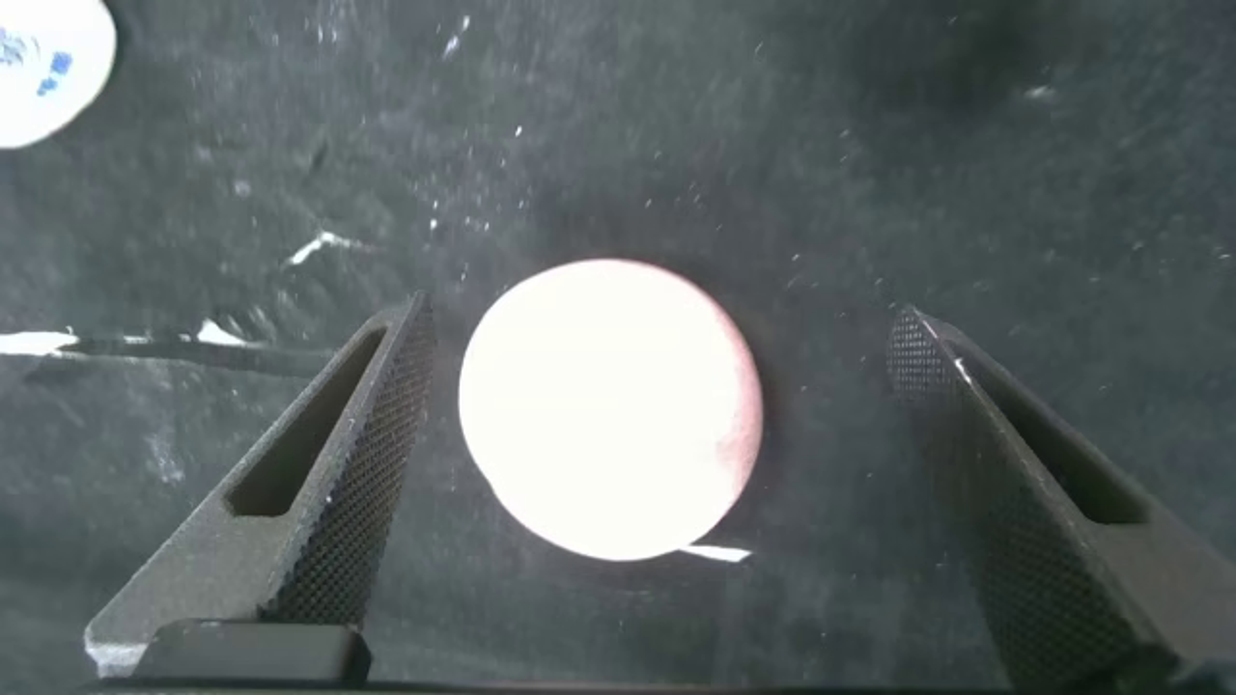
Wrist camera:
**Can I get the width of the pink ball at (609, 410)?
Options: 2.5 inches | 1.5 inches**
2.5 inches

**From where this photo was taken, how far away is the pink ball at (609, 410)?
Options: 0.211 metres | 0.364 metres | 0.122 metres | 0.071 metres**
0.122 metres

